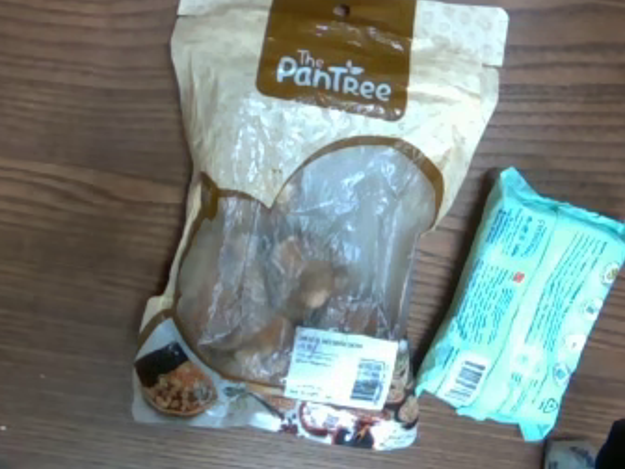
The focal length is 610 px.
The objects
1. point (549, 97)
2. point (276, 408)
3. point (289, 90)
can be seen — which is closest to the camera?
point (289, 90)

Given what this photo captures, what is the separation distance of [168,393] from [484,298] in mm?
163

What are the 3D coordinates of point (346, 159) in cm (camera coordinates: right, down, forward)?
(1.5, -3.5, 28.4)

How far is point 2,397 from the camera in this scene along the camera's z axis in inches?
12.29

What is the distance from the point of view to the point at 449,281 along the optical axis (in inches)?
12.89

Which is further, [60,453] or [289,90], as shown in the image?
[60,453]

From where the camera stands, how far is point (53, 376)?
31.3 centimetres

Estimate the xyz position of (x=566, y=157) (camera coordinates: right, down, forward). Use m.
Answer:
(0.133, -0.040, 0.326)

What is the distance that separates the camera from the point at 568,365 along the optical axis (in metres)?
0.314

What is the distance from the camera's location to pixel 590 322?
1.021ft

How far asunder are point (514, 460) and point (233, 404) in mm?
163

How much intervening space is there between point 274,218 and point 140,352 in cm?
9.4

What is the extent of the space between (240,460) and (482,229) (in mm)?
178

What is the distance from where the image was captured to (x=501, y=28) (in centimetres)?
29.9

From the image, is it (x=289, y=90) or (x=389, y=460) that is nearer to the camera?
(x=289, y=90)

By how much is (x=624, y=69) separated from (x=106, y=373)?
31.6 centimetres

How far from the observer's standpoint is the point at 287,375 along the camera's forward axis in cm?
29.0

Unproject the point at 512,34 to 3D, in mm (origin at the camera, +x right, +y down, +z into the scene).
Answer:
(102, -102, 317)

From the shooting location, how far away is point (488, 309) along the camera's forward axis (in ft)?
1.000

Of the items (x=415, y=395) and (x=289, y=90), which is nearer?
(x=289, y=90)

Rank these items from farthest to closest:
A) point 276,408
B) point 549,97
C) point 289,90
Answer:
point 549,97 → point 276,408 → point 289,90

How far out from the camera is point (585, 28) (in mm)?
320

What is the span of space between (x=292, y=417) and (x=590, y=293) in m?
0.160
